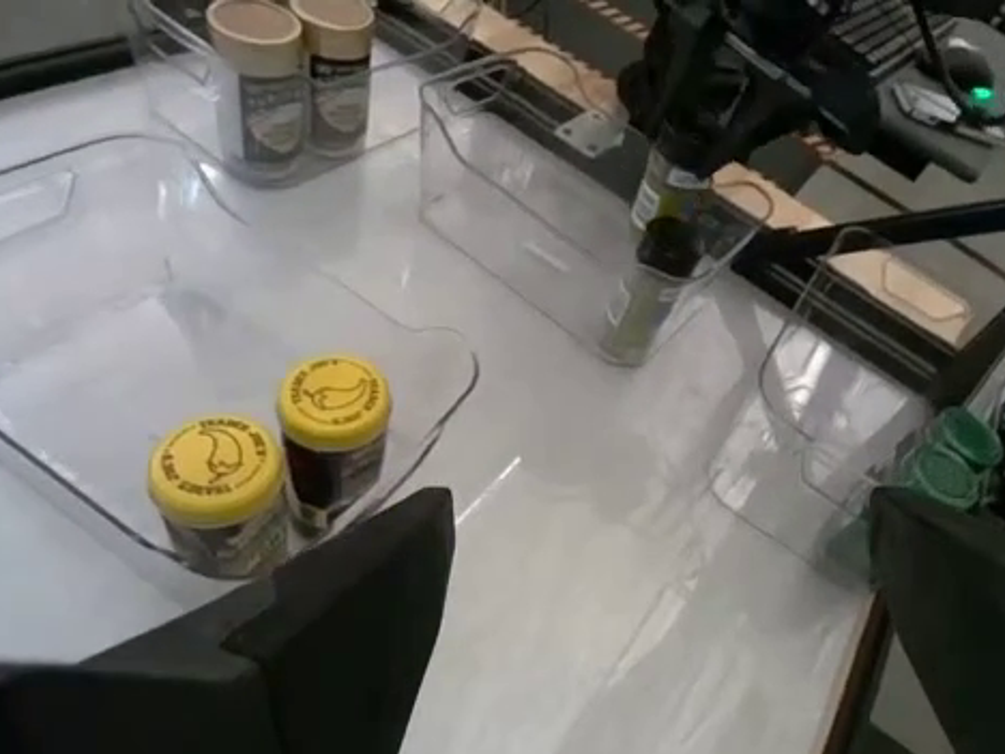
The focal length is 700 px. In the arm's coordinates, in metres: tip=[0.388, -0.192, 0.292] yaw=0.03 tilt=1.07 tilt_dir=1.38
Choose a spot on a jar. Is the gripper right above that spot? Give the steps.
Jar: pixel (656, 226)
Where the gripper would land: below the image
Gap right in the image ≈ 0.101 m
Gap up in the image ≈ 0.343 m
Image right, in the arm's axes = (cos(yaw), sin(yaw)) = (cos(0.03), sin(0.03)) = (1.000, 0.030)
Image up, in the arm's axes = (-sin(yaw), cos(yaw)) = (-0.030, 1.000)
Move = gap right × image right + gap up × image up = 0.101 × (1.000, 0.030) + 0.343 × (-0.030, 1.000) = (0.091, 0.346) m
New position = tip + move = (0.388, -0.192) + (0.091, 0.346) = (0.479, 0.154) m
Length of the move = √(0.091² + 0.346²) = 0.358 m
Lined up (within 0.02 m)? 0.358 ≥ 0.02, so no
